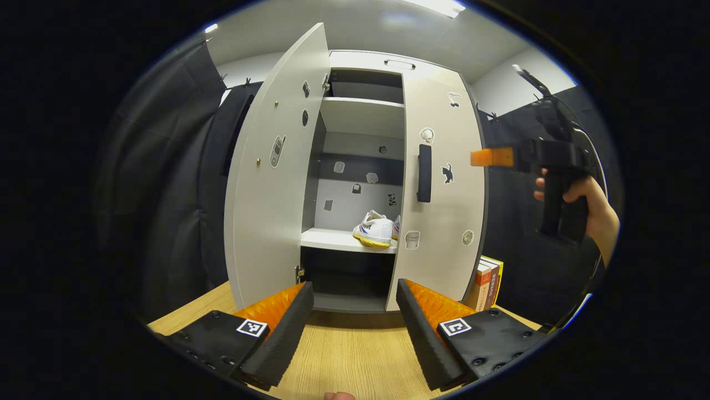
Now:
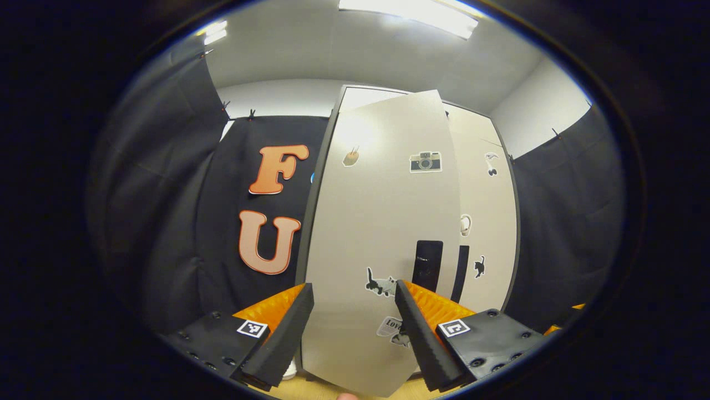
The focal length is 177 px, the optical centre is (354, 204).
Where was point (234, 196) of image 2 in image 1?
hidden
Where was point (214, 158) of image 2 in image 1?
[214, 121]
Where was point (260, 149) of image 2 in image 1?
hidden
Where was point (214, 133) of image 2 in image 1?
[214, 100]
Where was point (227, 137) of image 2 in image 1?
[225, 103]
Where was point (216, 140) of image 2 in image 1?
[216, 106]
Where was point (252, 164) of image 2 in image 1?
hidden
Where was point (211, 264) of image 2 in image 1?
[213, 214]
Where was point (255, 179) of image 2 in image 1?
hidden
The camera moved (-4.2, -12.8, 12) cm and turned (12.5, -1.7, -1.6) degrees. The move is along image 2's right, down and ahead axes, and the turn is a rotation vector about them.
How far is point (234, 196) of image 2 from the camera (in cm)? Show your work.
Match in image 1: hidden, so can't triangulate
Depth by eye ≈ 72.5 cm
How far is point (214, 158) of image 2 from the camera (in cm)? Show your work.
Match in image 1: (214, 121)
Lens distortion: too large to triangulate
Depth by eye ≈ 67.1 cm
